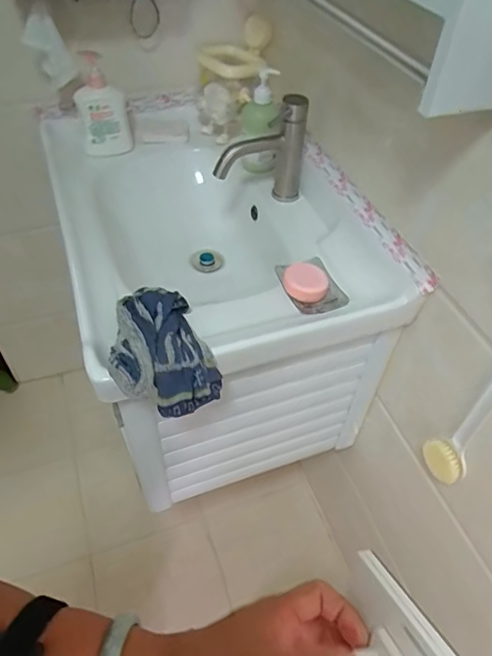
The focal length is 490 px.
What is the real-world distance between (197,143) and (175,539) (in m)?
1.012

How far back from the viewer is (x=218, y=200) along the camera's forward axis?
117.8cm

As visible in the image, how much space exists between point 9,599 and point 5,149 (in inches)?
36.39

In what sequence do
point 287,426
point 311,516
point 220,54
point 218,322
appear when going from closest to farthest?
point 218,322 < point 287,426 < point 220,54 < point 311,516

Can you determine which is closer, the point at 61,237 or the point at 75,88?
the point at 75,88

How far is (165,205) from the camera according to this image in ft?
3.853

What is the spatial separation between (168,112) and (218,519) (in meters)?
1.046

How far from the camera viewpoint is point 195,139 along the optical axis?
43.40 inches

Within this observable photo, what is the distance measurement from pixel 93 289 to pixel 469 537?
41.98 inches

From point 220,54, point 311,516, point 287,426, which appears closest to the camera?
point 287,426

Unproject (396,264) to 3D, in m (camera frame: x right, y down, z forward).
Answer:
(0.225, -0.094, 0.730)

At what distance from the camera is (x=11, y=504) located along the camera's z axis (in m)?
1.346

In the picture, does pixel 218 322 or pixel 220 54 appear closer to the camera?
pixel 218 322

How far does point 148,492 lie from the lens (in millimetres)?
937

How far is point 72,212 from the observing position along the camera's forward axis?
3.885ft

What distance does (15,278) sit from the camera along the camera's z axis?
1.302 metres

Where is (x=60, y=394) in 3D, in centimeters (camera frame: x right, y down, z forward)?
(-61.3, 21.9, 161.2)

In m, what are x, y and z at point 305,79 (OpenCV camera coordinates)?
(0.108, -0.448, 0.881)

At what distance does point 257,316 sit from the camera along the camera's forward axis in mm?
735

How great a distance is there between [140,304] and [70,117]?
24.69 inches

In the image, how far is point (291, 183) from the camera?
91.7cm

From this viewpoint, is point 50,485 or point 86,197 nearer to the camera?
point 86,197

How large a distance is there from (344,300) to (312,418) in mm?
270
